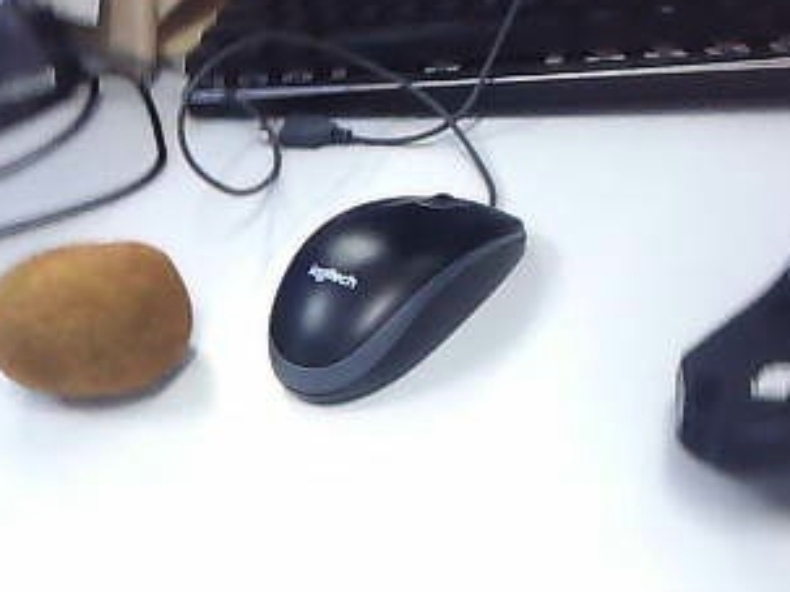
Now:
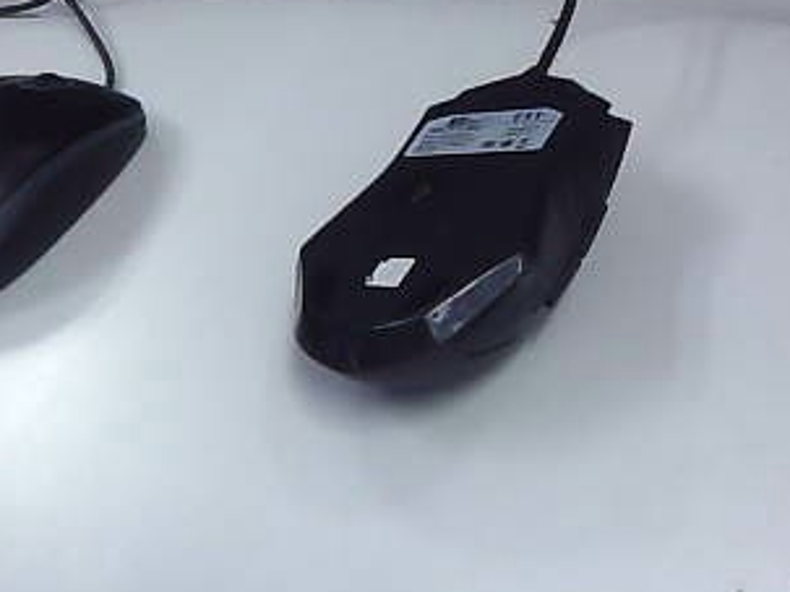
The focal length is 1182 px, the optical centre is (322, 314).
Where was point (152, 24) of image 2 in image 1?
[530, 153]
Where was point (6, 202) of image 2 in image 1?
[404, 304]
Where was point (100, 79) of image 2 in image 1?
[485, 200]
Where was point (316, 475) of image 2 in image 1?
[694, 570]
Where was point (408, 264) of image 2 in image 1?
out of view
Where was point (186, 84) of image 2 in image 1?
[563, 206]
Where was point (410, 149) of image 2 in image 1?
out of view
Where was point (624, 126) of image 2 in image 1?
out of view
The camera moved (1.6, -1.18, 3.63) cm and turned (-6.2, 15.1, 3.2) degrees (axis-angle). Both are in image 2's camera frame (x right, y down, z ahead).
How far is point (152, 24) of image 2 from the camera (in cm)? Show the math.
Match in image 1: (530, 153)
Lens distortion: small
With the camera's turn undone = (530, 153) rotated by (6.2, -15.1, -3.2) degrees = (204, 19)
Parallax in x = 204 - 152 = 52 px
Pixels from centre = 204 - 322 = -118 px
Depth = (focal length * move right - pixels from centre * move ahead) / parallax = (1182 * 1.6 - (-118) * 3.63) / 52 = (1891.2 - (-428.34)) / 52 = 2319.54 / 52 = 44.6 cm
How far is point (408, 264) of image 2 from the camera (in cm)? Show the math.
Match in image 1: out of view, so can't triangulate
Depth ≈ 29.1 cm
